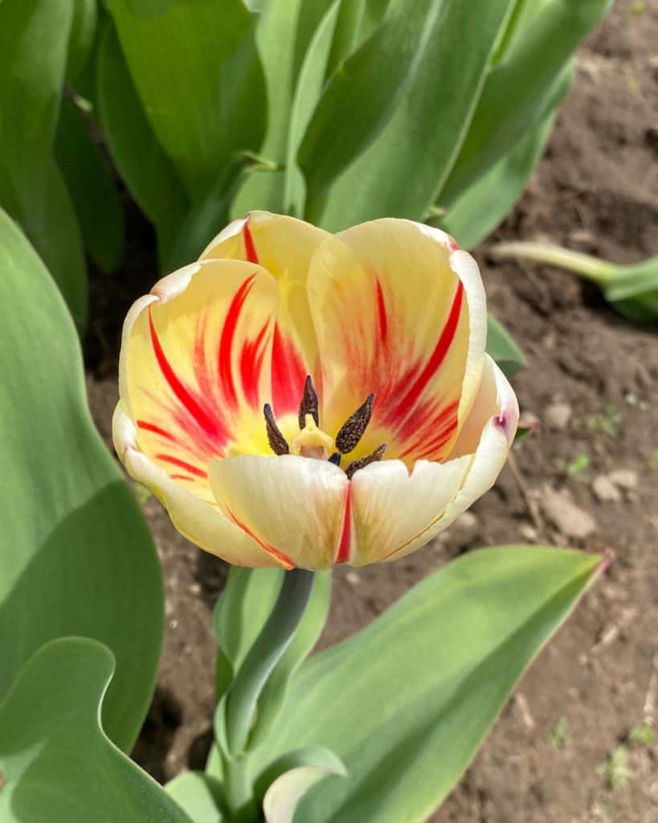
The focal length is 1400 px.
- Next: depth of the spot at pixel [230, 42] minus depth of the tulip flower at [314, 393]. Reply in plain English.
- Something like 8.7 cm.
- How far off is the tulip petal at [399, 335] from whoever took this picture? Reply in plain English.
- I'd estimate 26.5 cm.
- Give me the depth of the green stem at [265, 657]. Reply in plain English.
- It's roughly 28.0 cm from the lens.
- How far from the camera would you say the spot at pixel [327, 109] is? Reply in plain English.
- The spot at pixel [327, 109] sits about 35.7 cm away.
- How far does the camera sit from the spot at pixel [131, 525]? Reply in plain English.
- Maybe 31.6 cm.
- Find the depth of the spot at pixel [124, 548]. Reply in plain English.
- The camera is 31.9 cm from the spot at pixel [124, 548].
